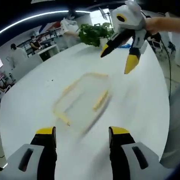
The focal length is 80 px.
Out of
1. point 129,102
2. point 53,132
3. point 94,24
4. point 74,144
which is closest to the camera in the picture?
point 53,132

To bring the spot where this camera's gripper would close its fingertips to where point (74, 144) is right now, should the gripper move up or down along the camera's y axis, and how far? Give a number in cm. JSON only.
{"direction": "down", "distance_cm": 9.4}

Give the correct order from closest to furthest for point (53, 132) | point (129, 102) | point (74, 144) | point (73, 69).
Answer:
point (53, 132)
point (74, 144)
point (129, 102)
point (73, 69)

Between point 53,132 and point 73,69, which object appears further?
point 73,69

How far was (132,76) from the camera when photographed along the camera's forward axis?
0.332m

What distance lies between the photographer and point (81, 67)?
18.65 inches

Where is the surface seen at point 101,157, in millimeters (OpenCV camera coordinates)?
(32, 160, 139)

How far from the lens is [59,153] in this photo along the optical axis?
15.3cm

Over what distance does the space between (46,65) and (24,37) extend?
14.389ft

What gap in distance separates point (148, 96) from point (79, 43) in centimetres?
142.6

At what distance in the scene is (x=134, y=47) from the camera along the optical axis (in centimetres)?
14.7

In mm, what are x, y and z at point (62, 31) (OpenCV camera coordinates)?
(-496, -1111, 1140)

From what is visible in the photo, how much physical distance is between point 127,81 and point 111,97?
11.2 centimetres

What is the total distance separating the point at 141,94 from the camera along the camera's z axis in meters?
0.251

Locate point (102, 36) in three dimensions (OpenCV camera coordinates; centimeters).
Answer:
(12.1, -47.6, 59.2)

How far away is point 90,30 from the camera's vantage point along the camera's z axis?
542mm

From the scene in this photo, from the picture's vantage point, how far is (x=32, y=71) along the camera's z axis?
70.6cm

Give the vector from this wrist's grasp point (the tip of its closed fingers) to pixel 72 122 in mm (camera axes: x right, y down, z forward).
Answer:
(-35, 49, 101)

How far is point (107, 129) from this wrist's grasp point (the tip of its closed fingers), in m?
0.109

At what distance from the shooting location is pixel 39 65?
785mm

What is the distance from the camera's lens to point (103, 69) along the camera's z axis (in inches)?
16.37

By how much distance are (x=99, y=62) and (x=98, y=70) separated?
4.14 inches

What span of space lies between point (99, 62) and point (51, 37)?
188.47 inches

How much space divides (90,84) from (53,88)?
18.5 cm

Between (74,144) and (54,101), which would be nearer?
(74,144)

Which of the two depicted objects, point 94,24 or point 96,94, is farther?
point 94,24

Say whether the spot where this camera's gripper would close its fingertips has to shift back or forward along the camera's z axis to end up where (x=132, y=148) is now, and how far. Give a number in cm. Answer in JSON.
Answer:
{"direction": "back", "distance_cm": 7.4}
